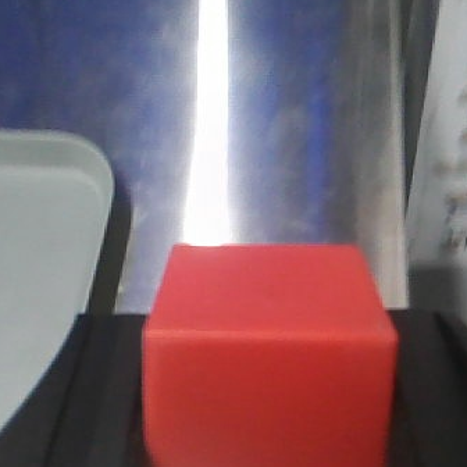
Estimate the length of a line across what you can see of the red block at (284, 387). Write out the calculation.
True span ≈ 3.0 cm
Opposite edges: (143, 387), (392, 387)
Span in the image = 392 − 143 = 249 px
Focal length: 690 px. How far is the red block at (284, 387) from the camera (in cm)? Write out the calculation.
Depth = focal length × true span ÷ span in the image = 690 × 3.0 ÷ 249 = 8.3 cm
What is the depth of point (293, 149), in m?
0.312
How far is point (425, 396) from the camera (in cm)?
8.7
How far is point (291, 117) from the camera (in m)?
0.322
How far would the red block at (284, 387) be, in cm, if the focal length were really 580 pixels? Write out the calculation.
Depth = focal length × true span ÷ span in the image = 580 × 3.0 ÷ 249 = 7.0 cm
